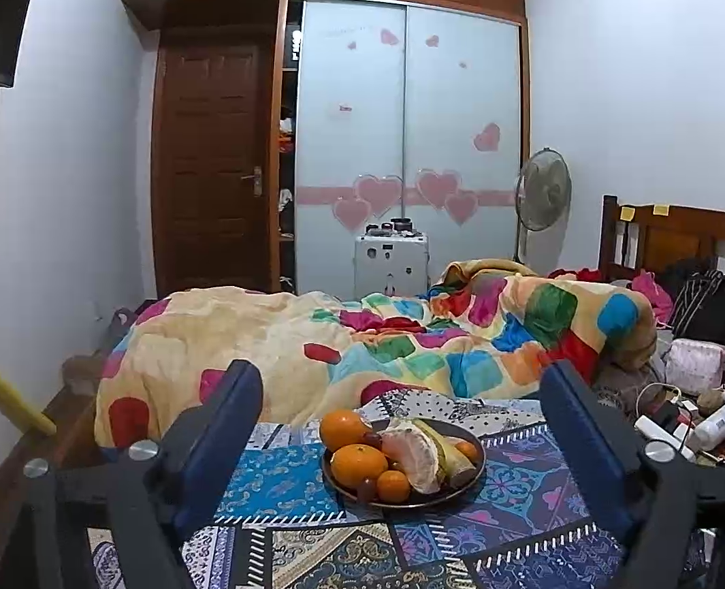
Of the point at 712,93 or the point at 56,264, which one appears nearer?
the point at 712,93

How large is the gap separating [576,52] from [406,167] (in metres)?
1.176

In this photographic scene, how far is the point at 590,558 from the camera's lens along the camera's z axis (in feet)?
0.966

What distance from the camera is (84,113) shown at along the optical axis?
162.6 cm

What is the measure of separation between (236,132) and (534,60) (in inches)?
79.52

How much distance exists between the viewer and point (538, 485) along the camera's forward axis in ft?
1.395

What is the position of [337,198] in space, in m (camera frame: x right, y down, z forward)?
(-0.144, -0.530, 2.282)

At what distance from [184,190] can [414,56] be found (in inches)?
69.24

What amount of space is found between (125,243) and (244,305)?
1.802 meters

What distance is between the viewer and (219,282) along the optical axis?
9.296ft

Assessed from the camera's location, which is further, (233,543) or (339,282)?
(339,282)

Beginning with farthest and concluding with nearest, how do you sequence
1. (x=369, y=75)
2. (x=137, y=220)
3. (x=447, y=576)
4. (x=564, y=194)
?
1. (x=137, y=220)
2. (x=369, y=75)
3. (x=564, y=194)
4. (x=447, y=576)

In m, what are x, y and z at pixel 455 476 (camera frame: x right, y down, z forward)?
(0.094, 0.196, 0.408)

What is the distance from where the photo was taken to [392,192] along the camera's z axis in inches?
91.09

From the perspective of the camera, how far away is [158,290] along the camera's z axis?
109.90 inches

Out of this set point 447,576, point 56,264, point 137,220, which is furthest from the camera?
point 137,220

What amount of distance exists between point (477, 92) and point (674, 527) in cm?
259.0

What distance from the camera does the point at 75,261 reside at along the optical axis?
1692mm

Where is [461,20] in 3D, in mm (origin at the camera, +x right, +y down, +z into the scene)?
(574, -1665, 2103)

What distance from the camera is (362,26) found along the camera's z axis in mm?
2049

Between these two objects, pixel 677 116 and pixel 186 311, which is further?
pixel 677 116

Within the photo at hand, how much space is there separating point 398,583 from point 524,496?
0.184 meters

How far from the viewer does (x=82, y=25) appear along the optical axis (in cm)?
136.3
